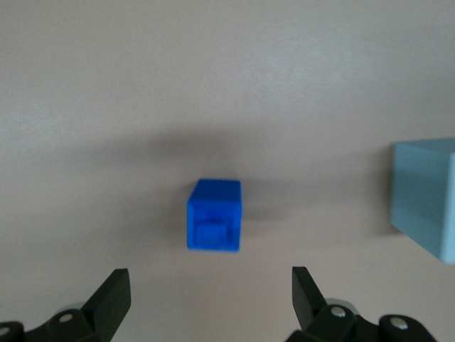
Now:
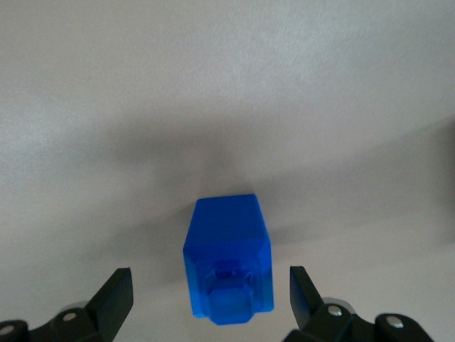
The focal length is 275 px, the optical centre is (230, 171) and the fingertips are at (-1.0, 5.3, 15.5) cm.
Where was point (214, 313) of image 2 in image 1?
[201, 242]
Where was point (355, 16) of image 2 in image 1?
[321, 71]
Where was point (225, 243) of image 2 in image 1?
[213, 202]
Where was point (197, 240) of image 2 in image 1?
[197, 197]
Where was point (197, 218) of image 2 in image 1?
[198, 188]
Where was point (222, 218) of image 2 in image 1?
[214, 191]
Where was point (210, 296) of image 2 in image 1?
[200, 229]
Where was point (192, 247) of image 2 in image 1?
[193, 201]
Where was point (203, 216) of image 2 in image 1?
[202, 187]
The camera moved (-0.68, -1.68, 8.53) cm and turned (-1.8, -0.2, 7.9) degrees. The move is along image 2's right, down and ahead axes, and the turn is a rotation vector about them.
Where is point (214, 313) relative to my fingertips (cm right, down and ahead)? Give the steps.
In image 1: (201, 242)
Lens distortion: small
With the camera's turn undone = (201, 242) rotated by (1.8, 0.2, -7.9) degrees = (212, 236)
Parallax in y = 236 - 313 = -77 px
Pixels from centre = 236 - 171 = 65 px
Depth = (focal length * move down - pixels from centre * move ahead) / parallax = (275 * (-1.68) - 65 * 8.53) / (-77) = (-462 - 554.45) / (-77) = -1016.45 / (-77) = 13.2 cm
Right of the camera = (x - centre x) * depth / focal length = (214 - 230) * 13.2 / 275 = -0.8 cm
Down from the camera = (y - centre y) * depth / focal length = (313 - 171) * 13.2 / 275 = 6.8 cm
From the fingertips = (right, down, depth) - fingertips = (-0.8, 6.8, 13.2) - (-1.0, 5.3, 15.5) = (0.2, 1.5, -2.3) cm
Between the fingers? maybe
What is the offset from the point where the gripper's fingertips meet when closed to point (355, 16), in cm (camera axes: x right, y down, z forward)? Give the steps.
In image 1: (321, 71)
Lens distortion: small
With the camera's turn undone = (321, 71) rotated by (1.8, 0.2, -7.9) degrees = (308, 49)
Parallax in x = 308 - 355 = -47 px
Pixels from centre = 308 - 230 = 78 px
Depth = (focal length * move right - pixels from centre * move ahead) / parallax = (275 * (-0.68) - 78 * 8.53) / (-47) = (-187 - 665.34) / (-47) = -852.34 / (-47) = 18.1 cm
Right of the camera = (x - centre x) * depth / focal length = (355 - 230) * 18.1 / 275 = 8.2 cm
Down from the camera = (y - centre y) * depth / focal length = (16 - 171) * 18.1 / 275 = -10.2 cm
From the fingertips = (right, down, depth) - fingertips = (8.2, -10.2, 18.1) - (-1.0, 5.3, 15.5) = (9.2, -15.5, 2.6) cm
Between the fingers? no
